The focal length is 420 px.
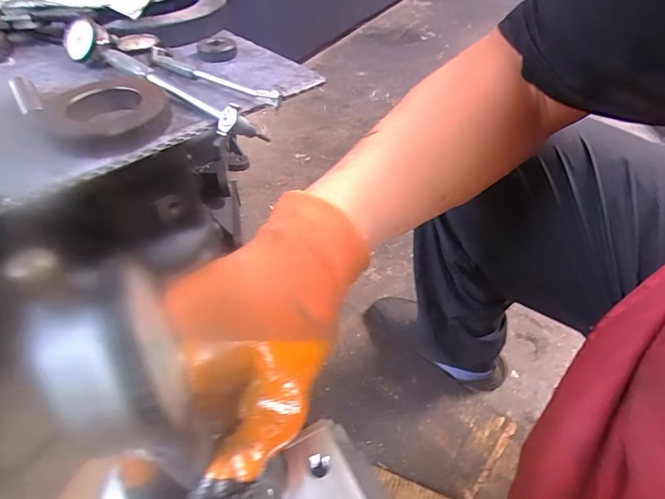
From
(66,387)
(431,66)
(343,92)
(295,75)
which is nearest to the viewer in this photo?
(295,75)

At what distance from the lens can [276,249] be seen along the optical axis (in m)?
0.209

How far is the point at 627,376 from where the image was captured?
31.9 cm

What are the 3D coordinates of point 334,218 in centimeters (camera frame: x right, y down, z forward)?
(0.1, -1.6, 22.0)

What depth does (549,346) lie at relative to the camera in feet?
2.553

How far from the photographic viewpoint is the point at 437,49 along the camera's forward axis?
1813mm

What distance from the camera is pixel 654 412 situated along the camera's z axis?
0.284 metres

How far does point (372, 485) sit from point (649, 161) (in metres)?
0.538

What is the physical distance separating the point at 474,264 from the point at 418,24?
6.063ft

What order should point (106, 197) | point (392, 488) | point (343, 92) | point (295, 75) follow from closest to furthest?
point (106, 197) → point (295, 75) → point (392, 488) → point (343, 92)

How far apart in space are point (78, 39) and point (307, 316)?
543 millimetres

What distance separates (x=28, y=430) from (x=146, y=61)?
66.6cm

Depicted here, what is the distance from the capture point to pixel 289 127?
4.352ft

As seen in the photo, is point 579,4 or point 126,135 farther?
point 126,135

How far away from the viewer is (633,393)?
309mm

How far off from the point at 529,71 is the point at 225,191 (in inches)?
25.43

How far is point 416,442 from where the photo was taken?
0.658 m

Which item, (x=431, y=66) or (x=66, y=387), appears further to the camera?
(x=431, y=66)

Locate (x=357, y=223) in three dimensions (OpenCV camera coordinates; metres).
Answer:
(0.013, -0.014, 0.226)

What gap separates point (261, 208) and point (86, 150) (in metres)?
0.709

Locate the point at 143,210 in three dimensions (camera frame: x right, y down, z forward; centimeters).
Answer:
(-23.0, -4.8, 50.9)

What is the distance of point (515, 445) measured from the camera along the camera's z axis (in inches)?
25.68
